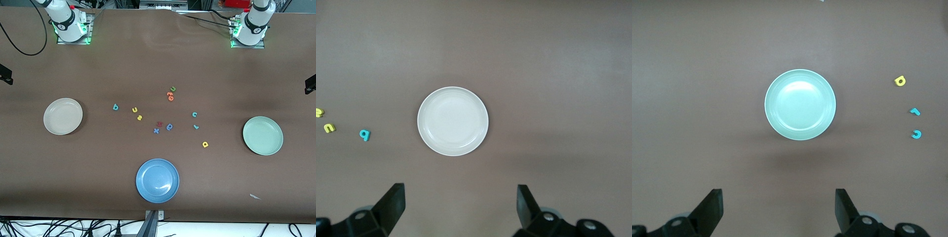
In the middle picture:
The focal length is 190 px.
I need the width of the empty beige plate seen at (x=453, y=121). (Unit: cm) Reply in plain English.
Answer:
The empty beige plate seen at (x=453, y=121) measures 19.9 cm across.
Let me know the depth of the empty beige plate seen at (x=453, y=121). (Unit: cm) Reply in plain English.
Answer:
The distance from the camera to the empty beige plate seen at (x=453, y=121) is 55.2 cm.
